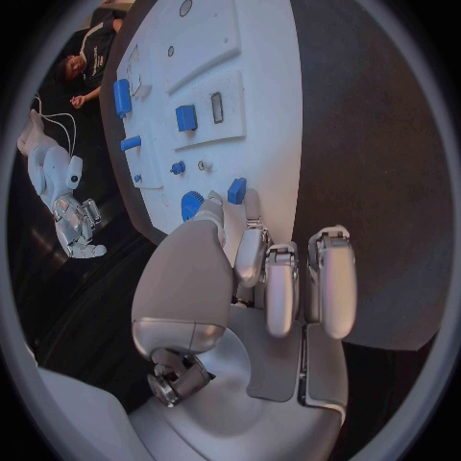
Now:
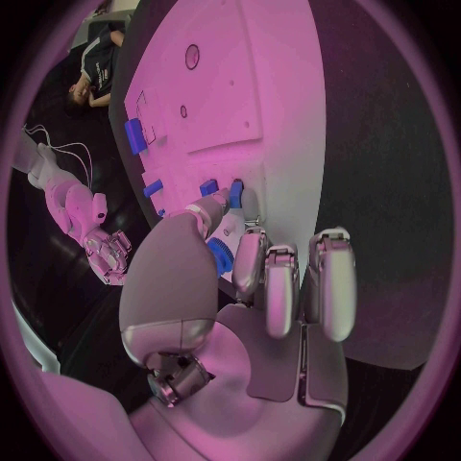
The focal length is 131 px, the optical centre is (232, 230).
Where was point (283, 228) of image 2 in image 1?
[268, 144]
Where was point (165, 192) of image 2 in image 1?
[143, 151]
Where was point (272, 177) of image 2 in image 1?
[251, 85]
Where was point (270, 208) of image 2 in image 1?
[251, 123]
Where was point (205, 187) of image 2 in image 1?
[180, 107]
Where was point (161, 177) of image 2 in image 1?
[141, 132]
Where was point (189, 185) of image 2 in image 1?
[167, 131]
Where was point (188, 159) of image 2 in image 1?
[169, 100]
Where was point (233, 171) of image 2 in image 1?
[212, 88]
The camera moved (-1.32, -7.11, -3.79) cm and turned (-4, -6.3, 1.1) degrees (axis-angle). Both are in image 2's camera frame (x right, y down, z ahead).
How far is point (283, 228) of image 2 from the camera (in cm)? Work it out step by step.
Match in image 1: (268, 144)
Lens distortion: too large to triangulate
Depth by eye ≈ 14.0 cm
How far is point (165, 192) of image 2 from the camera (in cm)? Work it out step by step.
Match in image 1: (143, 151)
Lens distortion: too large to triangulate
Depth by eye ≈ 24.4 cm
